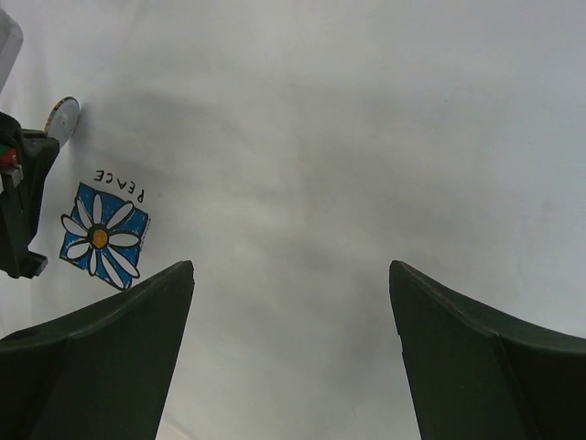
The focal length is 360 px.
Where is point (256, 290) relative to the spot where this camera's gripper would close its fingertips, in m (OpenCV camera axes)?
(-0.023, 0.024, 0.089)

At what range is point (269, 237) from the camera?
0.757 feet

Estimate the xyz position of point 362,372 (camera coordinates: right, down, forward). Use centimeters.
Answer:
(4.2, 9.0, 21.7)

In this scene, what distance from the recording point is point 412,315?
0.120 m

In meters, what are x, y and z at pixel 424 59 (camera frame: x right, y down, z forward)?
(0.069, -0.087, 0.188)

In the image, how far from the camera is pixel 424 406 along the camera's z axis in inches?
4.32

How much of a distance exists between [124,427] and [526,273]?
0.187 m

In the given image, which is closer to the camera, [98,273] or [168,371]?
[168,371]

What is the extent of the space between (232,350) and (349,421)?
0.293 ft

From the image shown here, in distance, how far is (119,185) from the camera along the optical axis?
27.1cm

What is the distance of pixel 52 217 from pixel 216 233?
16.0 cm

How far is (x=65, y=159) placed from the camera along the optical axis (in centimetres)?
28.9

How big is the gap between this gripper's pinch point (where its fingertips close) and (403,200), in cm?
8.6

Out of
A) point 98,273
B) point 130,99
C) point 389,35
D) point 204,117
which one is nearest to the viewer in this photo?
point 389,35

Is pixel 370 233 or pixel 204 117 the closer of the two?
pixel 370 233

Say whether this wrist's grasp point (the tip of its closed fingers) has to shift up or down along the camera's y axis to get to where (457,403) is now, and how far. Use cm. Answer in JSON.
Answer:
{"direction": "down", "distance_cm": 2.5}

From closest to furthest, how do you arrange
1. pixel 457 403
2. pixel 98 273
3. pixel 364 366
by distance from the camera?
pixel 457 403 → pixel 364 366 → pixel 98 273

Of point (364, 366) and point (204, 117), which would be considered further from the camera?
point (204, 117)

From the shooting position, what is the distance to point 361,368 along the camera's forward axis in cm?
21.7

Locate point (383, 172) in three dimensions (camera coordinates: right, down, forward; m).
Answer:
(0.050, -0.029, 0.201)

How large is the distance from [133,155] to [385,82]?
7.21 inches

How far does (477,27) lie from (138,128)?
0.728 ft

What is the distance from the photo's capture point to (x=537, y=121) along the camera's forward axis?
0.173m

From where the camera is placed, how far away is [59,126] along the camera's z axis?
256mm

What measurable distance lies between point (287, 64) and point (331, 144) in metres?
0.056

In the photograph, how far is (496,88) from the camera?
0.178 meters

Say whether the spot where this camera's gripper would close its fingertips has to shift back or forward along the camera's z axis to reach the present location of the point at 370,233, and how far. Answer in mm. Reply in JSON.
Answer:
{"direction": "forward", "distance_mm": 58}
